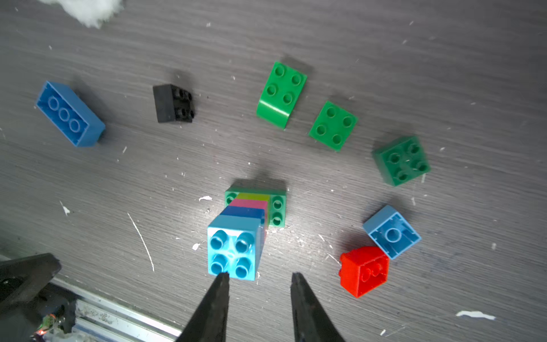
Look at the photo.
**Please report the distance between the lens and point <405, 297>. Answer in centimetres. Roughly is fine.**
20 centimetres

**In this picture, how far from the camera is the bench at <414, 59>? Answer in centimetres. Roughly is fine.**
17 centimetres

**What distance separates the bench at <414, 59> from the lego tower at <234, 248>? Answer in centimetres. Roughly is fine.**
21 centimetres

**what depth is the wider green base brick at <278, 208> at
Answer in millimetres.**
189 millimetres

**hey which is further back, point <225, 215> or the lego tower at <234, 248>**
point <225, 215>

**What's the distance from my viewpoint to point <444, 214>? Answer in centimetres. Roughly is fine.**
18 centimetres

